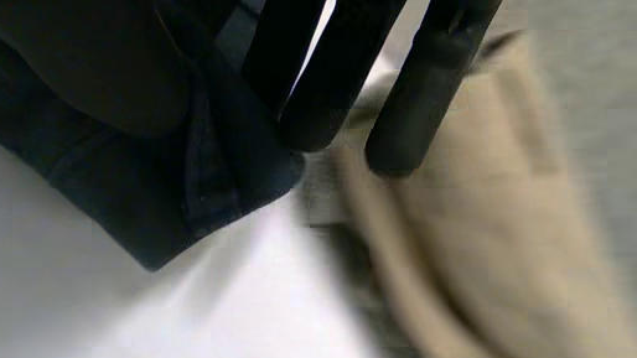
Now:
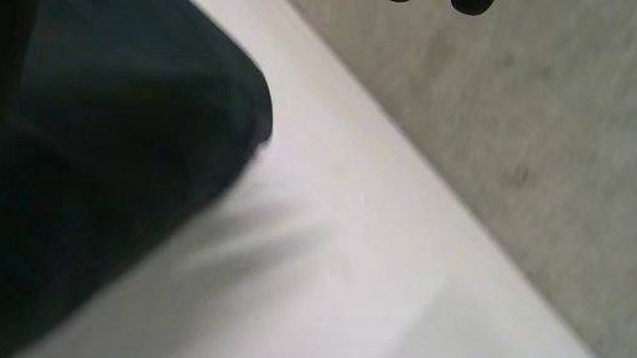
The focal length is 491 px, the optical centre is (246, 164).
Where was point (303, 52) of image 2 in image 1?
out of view
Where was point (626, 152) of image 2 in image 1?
out of view
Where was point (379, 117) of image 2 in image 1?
out of view
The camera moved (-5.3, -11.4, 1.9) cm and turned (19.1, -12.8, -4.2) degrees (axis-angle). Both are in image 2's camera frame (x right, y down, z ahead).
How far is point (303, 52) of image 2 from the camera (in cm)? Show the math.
In image 1: out of view, so can't triangulate
Depth by eye ≈ 59.9 cm
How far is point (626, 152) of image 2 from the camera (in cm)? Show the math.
In image 1: out of view, so can't triangulate
Depth by eye ≈ 50.9 cm
